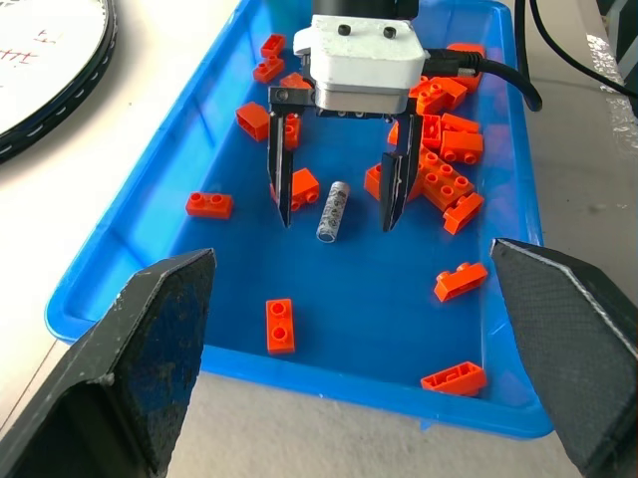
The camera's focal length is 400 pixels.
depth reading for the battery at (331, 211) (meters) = 0.255
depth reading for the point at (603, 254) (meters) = 0.255
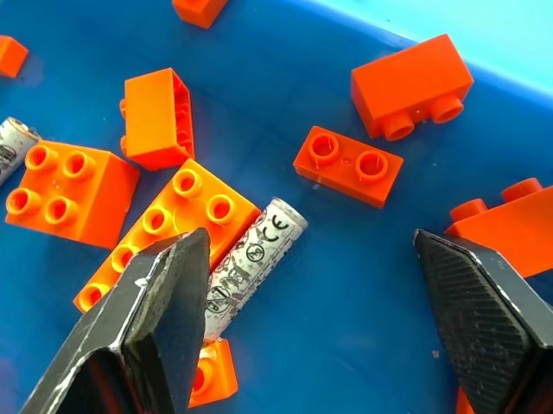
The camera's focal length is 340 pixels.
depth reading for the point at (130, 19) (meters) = 0.147
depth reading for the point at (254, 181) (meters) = 0.116
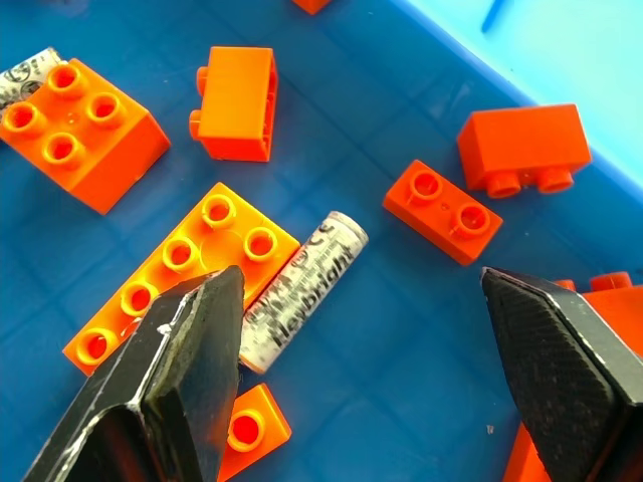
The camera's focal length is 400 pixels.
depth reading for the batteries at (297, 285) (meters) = 0.105
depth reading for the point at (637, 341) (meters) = 0.096
